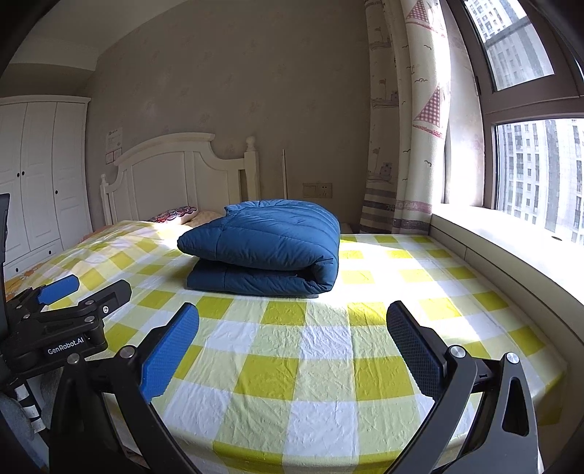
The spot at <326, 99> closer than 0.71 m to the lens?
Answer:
No.
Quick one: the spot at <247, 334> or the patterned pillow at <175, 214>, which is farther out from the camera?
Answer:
patterned pillow at <175, 214>
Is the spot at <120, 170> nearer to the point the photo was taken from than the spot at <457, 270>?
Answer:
No.
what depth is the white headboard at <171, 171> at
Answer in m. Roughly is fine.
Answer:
1.39
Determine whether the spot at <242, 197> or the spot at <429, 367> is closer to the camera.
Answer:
spot at <429, 367>
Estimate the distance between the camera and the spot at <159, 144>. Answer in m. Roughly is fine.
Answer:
1.34
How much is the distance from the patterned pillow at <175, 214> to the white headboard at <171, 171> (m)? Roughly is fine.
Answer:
0.49
